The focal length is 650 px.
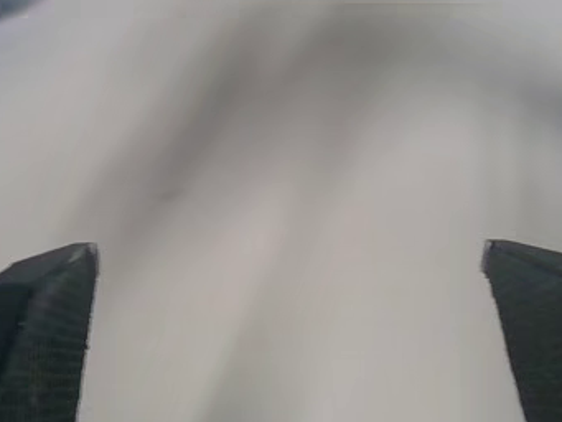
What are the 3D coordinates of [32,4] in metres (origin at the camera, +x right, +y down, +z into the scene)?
(-0.098, -0.082, 0.249)

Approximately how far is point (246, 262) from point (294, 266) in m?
0.018

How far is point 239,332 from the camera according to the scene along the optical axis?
197 millimetres

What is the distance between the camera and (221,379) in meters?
0.184

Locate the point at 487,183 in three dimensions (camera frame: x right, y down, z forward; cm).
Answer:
(9.1, -1.2, 29.4)

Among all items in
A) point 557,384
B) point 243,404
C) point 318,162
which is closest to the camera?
point 557,384

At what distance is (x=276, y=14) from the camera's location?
31.7cm

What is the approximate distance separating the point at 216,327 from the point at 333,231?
0.066 meters

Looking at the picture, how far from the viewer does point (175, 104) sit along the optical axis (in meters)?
0.250

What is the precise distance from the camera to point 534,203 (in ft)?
0.981

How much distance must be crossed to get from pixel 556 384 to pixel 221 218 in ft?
0.505

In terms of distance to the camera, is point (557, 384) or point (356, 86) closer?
point (557, 384)

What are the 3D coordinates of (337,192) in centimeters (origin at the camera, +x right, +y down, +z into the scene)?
(2.1, -0.7, 25.6)

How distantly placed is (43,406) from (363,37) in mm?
291

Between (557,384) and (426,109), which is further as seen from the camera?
(426,109)

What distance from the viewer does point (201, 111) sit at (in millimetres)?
254

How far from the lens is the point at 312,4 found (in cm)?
33.5

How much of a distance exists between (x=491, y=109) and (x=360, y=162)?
3.94 inches

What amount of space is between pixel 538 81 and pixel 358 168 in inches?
6.28

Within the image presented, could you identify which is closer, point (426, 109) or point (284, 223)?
point (284, 223)

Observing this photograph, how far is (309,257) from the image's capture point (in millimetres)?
229

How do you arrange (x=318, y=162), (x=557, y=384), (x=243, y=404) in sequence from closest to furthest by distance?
(x=557, y=384), (x=243, y=404), (x=318, y=162)

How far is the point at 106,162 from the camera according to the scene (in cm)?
21.9
